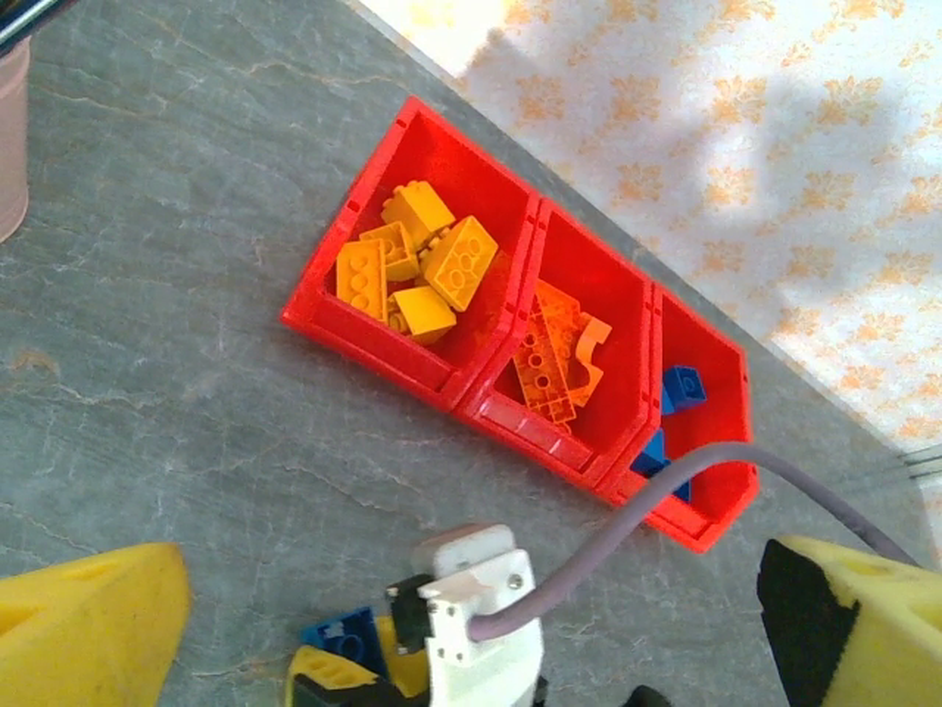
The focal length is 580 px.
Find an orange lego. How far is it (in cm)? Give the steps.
Pixel: (361, 261)
Edge pixels: (337, 281), (384, 281)
Size in pixels = 384 - 337 = 47 px
Real size ~ 3.1 cm
Depth = focal length * real size / size in pixels = 580 * 3.1 / 47 = 38.3 cm
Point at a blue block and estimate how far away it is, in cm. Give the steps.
Pixel: (682, 379)
Edge pixels: (676, 367), (691, 407)
Size in pixels = sqrt((691 - 676)**2 + (407 - 367)**2) = 43 px
Real size ~ 3.7 cm
Depth = focal length * real size / size in pixels = 580 * 3.7 / 43 = 49.9 cm
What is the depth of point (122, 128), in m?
0.353
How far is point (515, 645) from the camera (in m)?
0.216
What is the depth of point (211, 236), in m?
0.356
